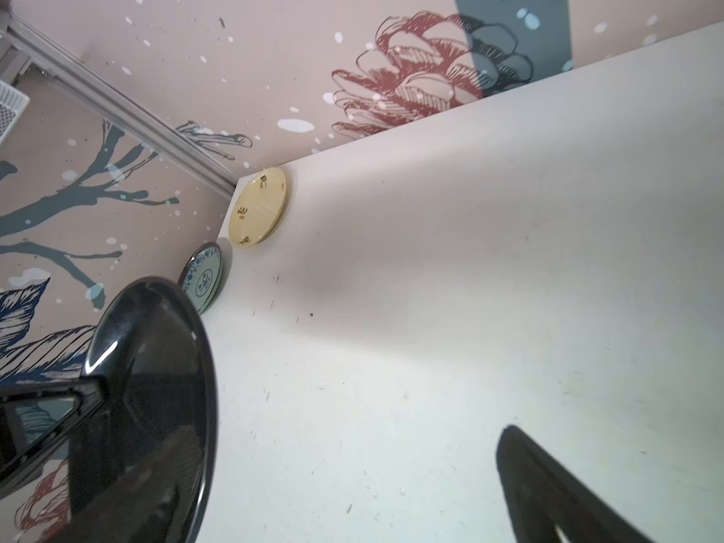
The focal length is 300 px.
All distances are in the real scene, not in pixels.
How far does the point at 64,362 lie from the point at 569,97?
773mm

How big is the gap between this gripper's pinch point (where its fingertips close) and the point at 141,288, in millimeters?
162

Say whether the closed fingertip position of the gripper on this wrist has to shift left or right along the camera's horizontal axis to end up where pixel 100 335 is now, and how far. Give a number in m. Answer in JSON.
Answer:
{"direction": "left", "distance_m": 0.170}

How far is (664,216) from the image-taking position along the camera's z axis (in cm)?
22.6

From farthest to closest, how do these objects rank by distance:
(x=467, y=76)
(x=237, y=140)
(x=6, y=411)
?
(x=237, y=140) > (x=467, y=76) > (x=6, y=411)

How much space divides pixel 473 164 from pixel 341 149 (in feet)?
0.723

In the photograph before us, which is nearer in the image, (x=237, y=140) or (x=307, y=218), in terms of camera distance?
(x=307, y=218)

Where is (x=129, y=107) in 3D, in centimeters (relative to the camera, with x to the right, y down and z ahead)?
(-41.4, -27.4, 51.8)

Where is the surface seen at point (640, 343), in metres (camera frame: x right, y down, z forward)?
(0.184, 0.044, 0.211)

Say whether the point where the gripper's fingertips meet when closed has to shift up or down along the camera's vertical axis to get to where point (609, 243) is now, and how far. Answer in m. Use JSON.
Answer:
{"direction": "up", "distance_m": 0.069}

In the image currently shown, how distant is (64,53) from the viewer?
17.50 inches

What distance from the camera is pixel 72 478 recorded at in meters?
0.177

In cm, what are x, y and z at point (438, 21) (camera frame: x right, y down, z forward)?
(7.8, -24.1, 31.3)

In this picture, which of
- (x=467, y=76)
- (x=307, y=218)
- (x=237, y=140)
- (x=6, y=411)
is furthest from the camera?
(x=237, y=140)

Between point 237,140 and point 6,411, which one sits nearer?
point 6,411

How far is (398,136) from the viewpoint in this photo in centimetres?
41.2

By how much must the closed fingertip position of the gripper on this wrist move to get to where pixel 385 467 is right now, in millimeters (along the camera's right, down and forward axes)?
(26, 113, 178)

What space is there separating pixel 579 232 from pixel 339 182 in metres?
0.302

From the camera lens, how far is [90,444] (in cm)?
18.6

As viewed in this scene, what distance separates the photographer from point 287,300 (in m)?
0.422

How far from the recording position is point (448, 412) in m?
0.261

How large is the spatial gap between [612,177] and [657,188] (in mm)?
29

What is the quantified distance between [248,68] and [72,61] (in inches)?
12.02

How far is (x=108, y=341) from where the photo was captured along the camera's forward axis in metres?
0.196

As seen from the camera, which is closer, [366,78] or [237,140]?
[366,78]

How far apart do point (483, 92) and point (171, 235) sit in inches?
23.73

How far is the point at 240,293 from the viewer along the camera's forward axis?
494 mm
